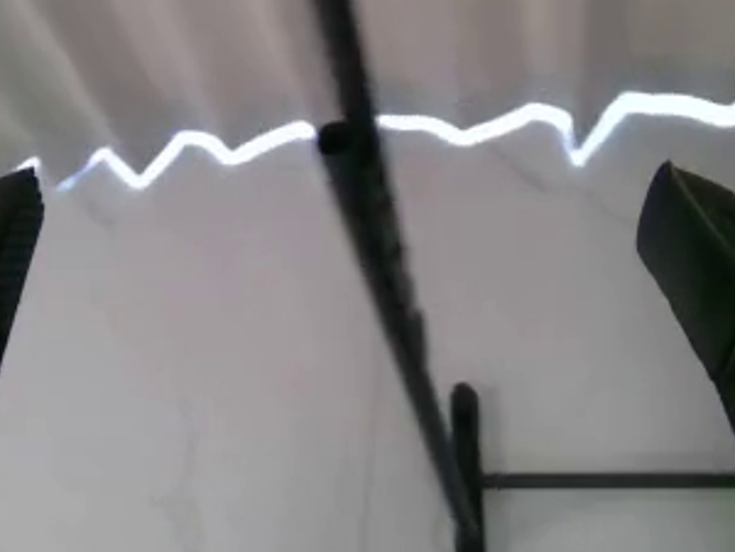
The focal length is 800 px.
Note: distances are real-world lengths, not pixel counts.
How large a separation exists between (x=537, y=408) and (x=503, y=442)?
68 millimetres

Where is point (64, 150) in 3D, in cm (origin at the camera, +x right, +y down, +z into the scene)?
(-58.4, -24.0, 146.4)

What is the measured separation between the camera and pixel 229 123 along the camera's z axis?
143.1cm

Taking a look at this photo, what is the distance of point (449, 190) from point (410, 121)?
0.165 metres

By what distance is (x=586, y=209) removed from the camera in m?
1.277

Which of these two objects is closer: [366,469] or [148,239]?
[366,469]

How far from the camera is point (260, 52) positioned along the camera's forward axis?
4.269 ft

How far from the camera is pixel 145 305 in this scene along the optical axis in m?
1.323

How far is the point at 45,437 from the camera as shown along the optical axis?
1224 mm

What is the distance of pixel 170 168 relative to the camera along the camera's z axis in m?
1.472

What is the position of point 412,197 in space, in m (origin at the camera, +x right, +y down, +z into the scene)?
(0.072, -0.133, 1.341)

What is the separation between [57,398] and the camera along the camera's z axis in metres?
1.259

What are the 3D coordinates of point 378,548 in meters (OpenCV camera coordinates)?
(0.010, 0.349, 1.061)

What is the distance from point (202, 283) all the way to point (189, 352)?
12.6cm

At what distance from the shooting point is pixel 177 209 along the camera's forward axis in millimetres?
1417

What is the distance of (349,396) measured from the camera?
1178 millimetres

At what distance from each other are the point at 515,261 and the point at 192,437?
557 mm

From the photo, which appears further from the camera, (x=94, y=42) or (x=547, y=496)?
(x=94, y=42)

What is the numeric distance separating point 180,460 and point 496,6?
2.710 ft

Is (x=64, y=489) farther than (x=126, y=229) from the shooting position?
No

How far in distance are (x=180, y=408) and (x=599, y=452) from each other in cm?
59.8
